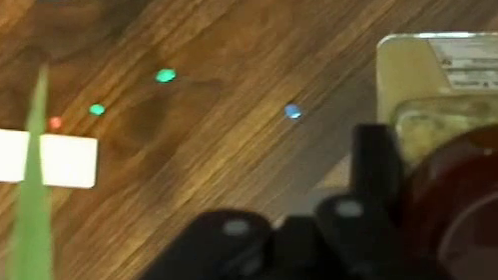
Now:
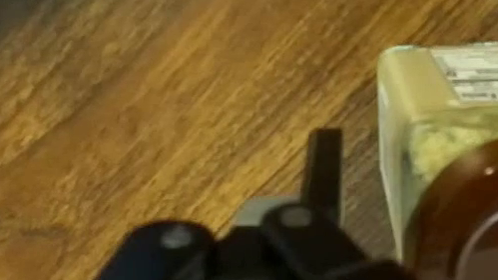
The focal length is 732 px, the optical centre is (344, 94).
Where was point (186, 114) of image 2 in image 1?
[298, 10]
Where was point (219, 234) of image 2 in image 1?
[313, 81]
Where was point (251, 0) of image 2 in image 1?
out of view
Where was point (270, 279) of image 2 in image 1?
on the gripper
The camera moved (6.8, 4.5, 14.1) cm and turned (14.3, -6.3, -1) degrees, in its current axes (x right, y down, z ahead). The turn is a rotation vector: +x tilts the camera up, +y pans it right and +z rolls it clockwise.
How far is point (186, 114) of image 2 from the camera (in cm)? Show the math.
Match in image 1: (298, 10)
Lens distortion: small
Corrected for the turn = (298, 10) rotated by (-14.3, 6.3, 1) degrees = (379, 194)
Parallax in x = 379 - 186 = 193 px
Pixels from centre = 379 - 344 = 35 px
Depth = (focal length * move right - pixels from centre * move ahead) / parallax = (732 * 6.8 - 35 * 14.1) / 193 = (4977.6 - 493.5) / 193 = 4484.1 / 193 = 23.2 cm
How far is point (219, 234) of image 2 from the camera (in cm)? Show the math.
Match in image 1: (313, 81)
Lens distortion: small
Corrected for the turn = (313, 81) rotated by (-14.3, 6.3, 1) degrees = (393, 267)
Parallax in x = 393 - 219 = 174 px
Pixels from centre = 393 - 344 = 49 px
Depth = (focal length * move right - pixels from centre * move ahead) / parallax = (732 * 6.8 - 49 * 14.1) / 174 = (4977.6 - 690.9) / 174 = 4286.7 / 174 = 24.6 cm
